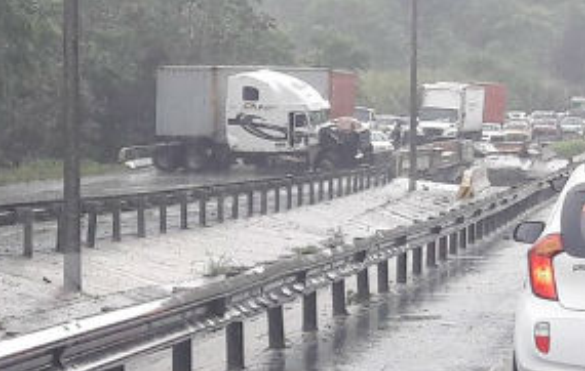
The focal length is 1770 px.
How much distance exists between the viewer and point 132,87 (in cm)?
6855

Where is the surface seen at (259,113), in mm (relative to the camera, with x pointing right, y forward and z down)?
(-1060, 57050, -2318)

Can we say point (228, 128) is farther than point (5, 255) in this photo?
Yes

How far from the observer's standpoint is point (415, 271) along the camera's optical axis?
961 inches

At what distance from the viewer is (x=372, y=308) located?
19.4 meters

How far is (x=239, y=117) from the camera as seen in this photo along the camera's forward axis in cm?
5752

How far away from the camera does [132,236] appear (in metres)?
30.7

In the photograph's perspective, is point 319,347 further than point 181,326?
Yes

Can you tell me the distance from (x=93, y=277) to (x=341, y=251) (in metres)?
8.03

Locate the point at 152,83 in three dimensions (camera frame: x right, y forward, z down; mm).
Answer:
(-5539, 70019, -4075)

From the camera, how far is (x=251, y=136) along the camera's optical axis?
188 ft

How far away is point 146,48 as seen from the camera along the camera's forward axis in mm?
70300

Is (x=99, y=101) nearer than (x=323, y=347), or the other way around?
(x=323, y=347)

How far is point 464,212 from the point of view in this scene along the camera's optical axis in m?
28.9

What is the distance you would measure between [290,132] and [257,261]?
26941 millimetres

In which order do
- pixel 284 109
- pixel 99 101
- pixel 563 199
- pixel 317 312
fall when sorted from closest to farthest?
pixel 563 199 → pixel 317 312 → pixel 284 109 → pixel 99 101

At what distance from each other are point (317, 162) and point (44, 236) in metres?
28.6

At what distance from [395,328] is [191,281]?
27.5 ft

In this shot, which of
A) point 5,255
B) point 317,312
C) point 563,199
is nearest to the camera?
point 563,199

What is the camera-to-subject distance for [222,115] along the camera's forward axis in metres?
58.1

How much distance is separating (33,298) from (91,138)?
44.2 m

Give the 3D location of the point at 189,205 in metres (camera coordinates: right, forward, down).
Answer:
(-2.23, 38.42, 0.45)

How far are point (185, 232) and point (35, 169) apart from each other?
26.0 meters
